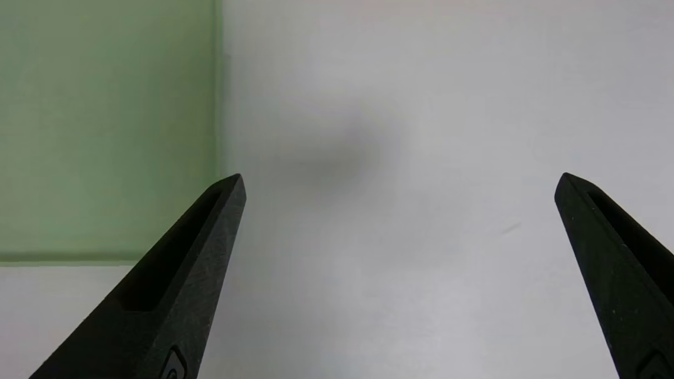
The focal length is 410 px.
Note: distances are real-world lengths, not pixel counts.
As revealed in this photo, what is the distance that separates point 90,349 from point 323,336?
224 millimetres

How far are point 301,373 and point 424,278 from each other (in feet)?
0.348

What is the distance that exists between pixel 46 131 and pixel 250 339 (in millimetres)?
193

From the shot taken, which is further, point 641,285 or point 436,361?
point 436,361

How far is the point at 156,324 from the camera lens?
7.0 cm

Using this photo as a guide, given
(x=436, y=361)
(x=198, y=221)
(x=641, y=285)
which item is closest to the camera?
(x=641, y=285)

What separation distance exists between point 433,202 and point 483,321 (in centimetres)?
9.0

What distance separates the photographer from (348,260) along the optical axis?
278 millimetres

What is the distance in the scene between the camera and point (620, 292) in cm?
8.1

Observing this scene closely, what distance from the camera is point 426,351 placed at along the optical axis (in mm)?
274

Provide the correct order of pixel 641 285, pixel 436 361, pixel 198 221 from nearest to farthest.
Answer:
pixel 641 285, pixel 198 221, pixel 436 361

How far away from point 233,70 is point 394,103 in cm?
11.2

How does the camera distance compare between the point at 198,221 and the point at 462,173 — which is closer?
the point at 198,221

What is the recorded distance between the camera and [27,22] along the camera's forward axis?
28.6 centimetres

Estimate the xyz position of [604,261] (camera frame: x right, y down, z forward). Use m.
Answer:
(0.061, 0.016, 0.088)

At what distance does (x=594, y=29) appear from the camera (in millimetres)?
286

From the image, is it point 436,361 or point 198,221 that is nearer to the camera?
point 198,221

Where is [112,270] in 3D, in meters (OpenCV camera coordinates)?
(-0.149, 0.054, 0.278)

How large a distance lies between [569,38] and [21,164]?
386 mm

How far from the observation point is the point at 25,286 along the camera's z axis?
278 mm

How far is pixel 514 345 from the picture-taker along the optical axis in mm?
273

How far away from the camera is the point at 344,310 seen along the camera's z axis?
0.905 ft

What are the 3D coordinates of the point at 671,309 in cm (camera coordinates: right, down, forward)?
(6.0, 2.1, 6.8)
